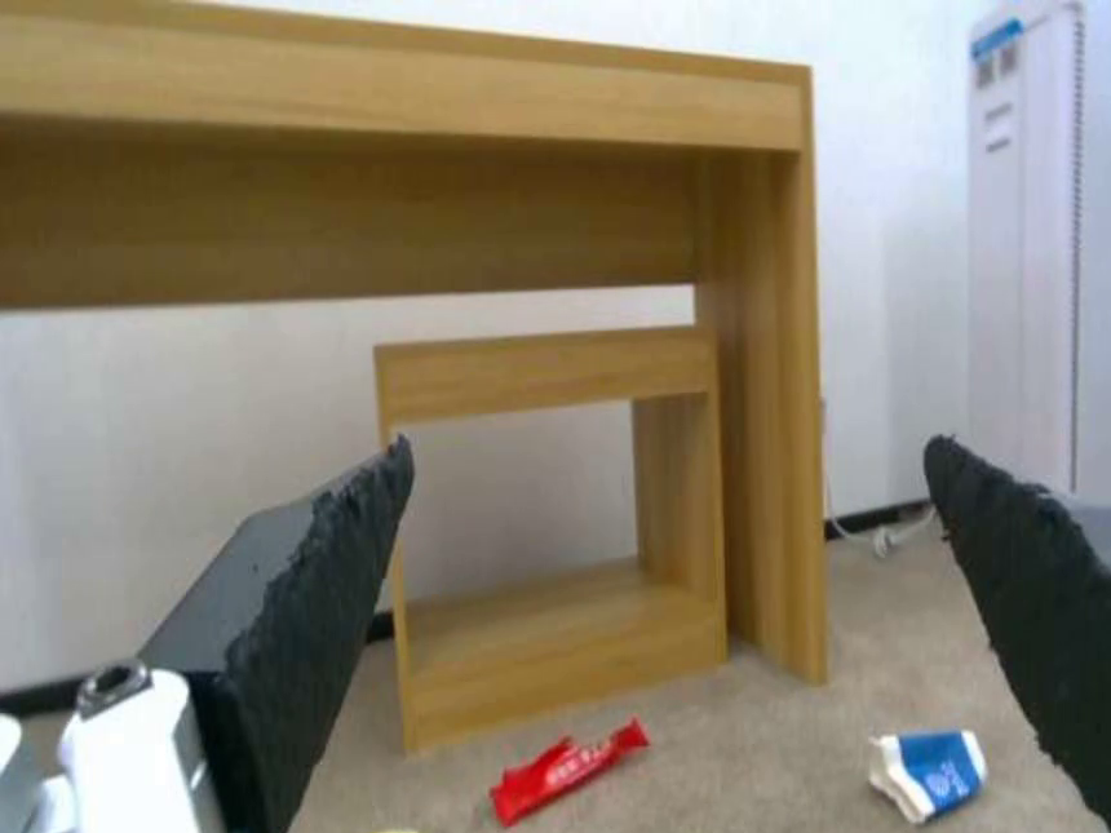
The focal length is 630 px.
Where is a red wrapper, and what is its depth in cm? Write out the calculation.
Pixel: (566, 766)
Edge pixels: (495, 805), (638, 723)
Apparent size = √((638 − 495)² + (805 − 723)²) = 165 px
Actual size ≈ 21.7 cm
Distance = focal length × actual size ÷ apparent size = 630 × 21.7 ÷ 165 = 82.9 cm
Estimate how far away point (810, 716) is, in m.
0.979
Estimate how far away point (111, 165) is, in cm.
95.3
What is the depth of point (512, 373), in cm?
99.2
